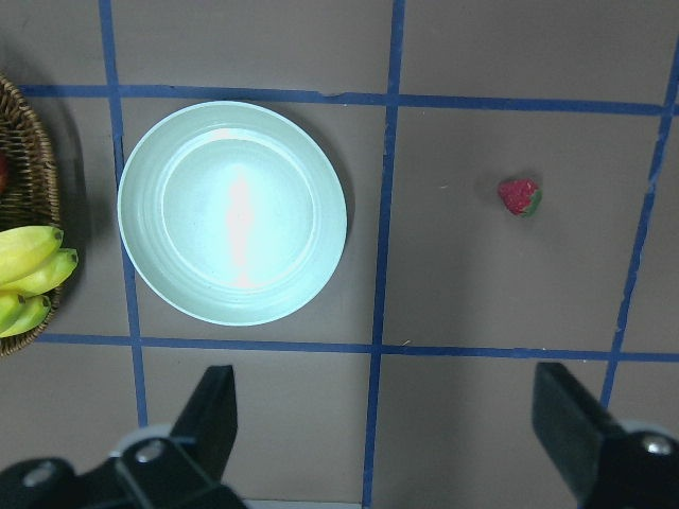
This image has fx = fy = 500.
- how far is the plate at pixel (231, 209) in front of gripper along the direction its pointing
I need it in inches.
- 11.5 in.
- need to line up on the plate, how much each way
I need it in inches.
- 4.8 in left, 0.7 in up.
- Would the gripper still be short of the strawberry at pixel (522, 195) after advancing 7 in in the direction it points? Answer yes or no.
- Yes.
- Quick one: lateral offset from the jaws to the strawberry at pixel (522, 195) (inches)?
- 5.1 in right.
